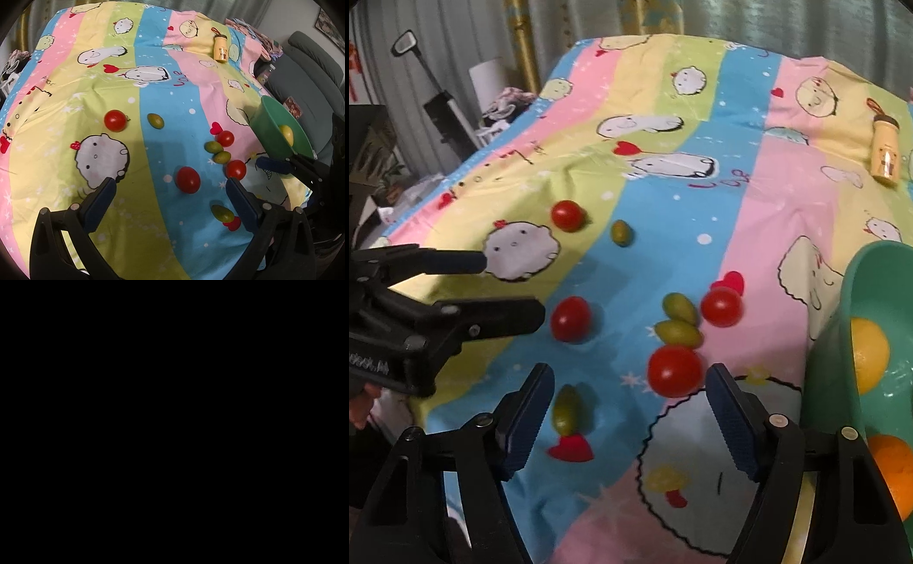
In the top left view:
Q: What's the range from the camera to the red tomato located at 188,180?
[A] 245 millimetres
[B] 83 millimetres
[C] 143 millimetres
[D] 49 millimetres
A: [C] 143 millimetres
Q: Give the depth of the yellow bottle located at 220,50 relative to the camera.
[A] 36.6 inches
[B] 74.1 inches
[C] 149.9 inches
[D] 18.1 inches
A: [D] 18.1 inches
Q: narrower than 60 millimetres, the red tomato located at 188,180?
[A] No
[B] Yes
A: [B] Yes
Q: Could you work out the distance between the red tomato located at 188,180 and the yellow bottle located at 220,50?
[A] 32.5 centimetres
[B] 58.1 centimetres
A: [B] 58.1 centimetres
